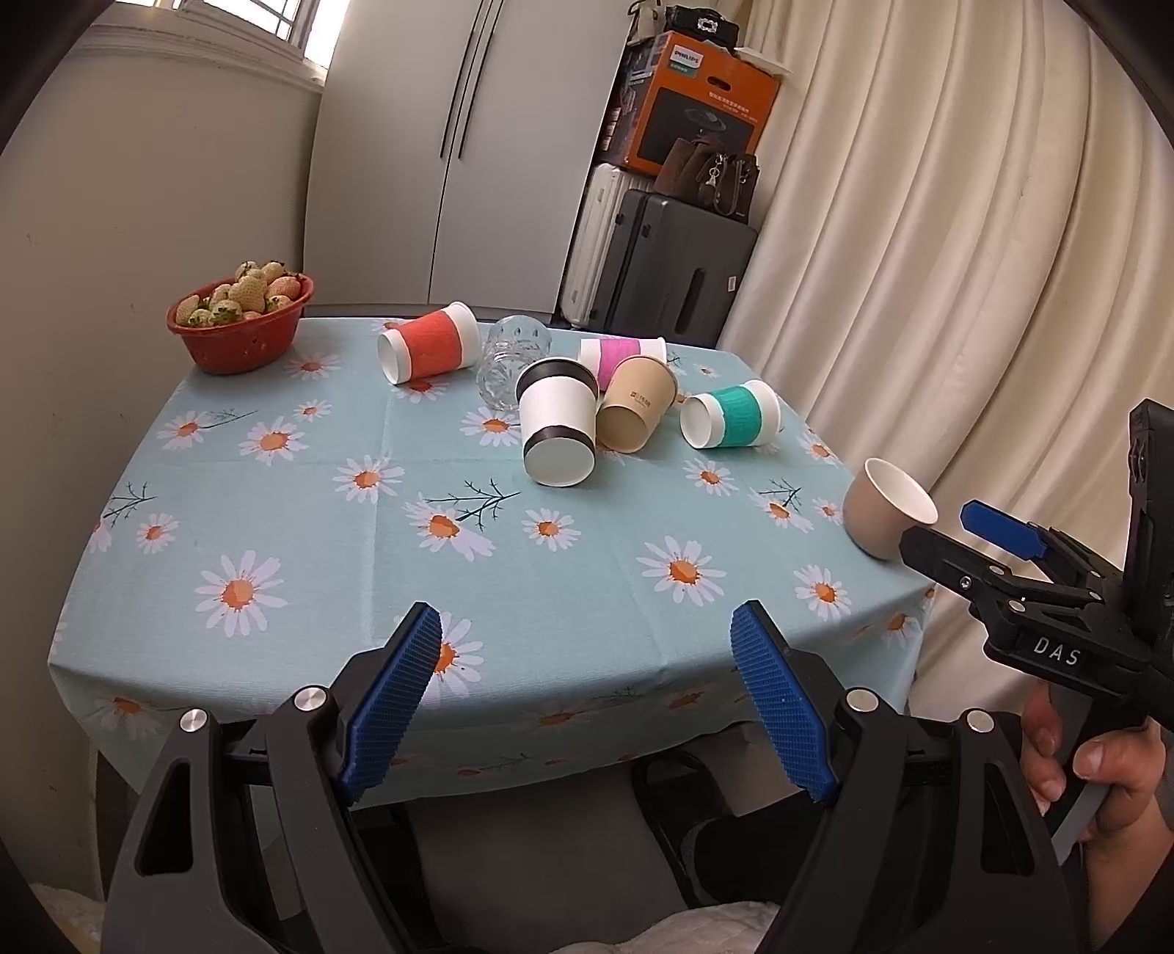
> Approaching the orange-sleeved cup located at 430,351 to sweep it apart from the pink-sleeved cup located at 621,354: come at it from the left or right, in camera terms?
Right
> If a robot used the orange-sleeved cup located at 430,351's position as its estimate of where the green-sleeved cup located at 731,415 is, which way would that estimate be off in the image, right or left?
Left
> Would cropping away the right half of the photo leave the part of the daisy-print cloth located at 294,529 in it?
Yes
